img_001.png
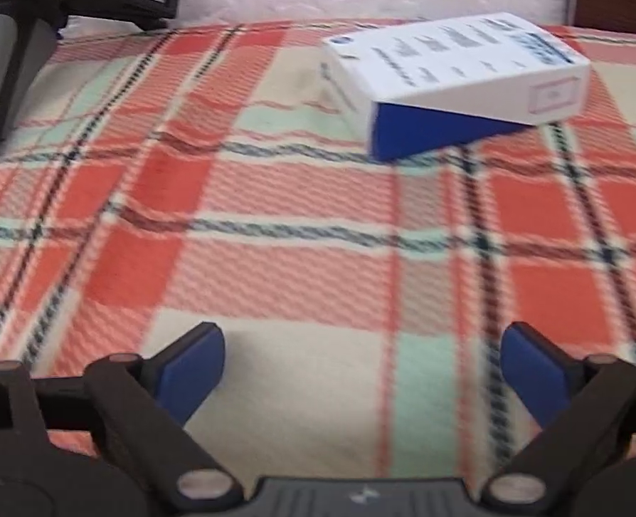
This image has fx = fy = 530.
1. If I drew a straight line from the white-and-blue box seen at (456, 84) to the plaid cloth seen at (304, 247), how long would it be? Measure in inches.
About 4 inches, straight-line.
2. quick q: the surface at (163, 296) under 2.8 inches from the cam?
No.
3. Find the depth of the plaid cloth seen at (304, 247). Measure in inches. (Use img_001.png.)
Roughly 7 inches from the viewpoint.
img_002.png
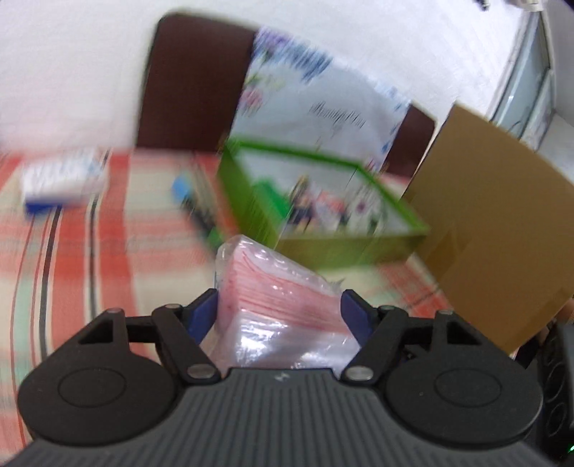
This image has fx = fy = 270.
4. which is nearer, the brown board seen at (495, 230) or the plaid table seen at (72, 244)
It looks like the plaid table is nearer.
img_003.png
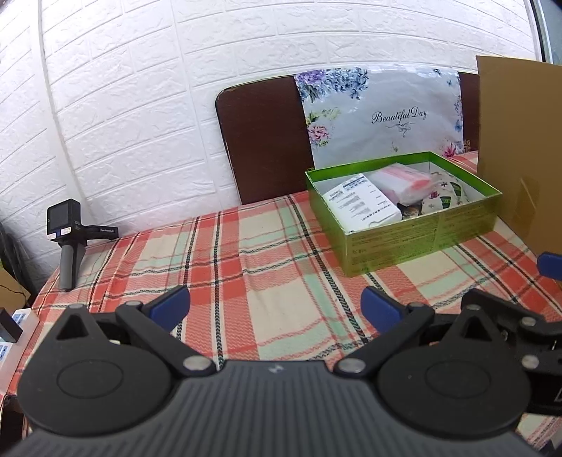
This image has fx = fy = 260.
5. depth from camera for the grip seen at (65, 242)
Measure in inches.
Close to 16 inches.
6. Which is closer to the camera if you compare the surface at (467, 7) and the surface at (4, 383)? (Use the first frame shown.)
That would be the surface at (4, 383).
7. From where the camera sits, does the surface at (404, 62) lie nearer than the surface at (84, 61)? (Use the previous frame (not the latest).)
No.
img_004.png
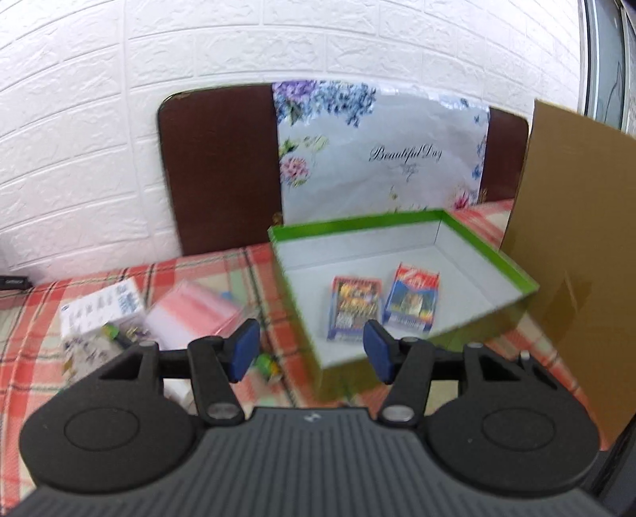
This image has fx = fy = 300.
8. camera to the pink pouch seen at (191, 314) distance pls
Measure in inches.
Approximately 11 inches.
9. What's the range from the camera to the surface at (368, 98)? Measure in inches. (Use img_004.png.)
16 inches, roughly.
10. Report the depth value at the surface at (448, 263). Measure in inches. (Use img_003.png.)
11 inches or so.
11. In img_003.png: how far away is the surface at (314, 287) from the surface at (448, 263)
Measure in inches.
That's roughly 7 inches.
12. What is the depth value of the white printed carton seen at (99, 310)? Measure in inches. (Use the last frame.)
Estimated at 11 inches.
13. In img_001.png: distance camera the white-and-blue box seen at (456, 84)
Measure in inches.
About 8 inches.
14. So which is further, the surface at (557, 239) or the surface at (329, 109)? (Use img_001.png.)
I think the surface at (329, 109).
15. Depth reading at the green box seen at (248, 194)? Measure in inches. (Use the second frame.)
Close to 12 inches.
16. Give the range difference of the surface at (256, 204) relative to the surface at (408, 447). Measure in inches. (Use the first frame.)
Looks like 3 inches.
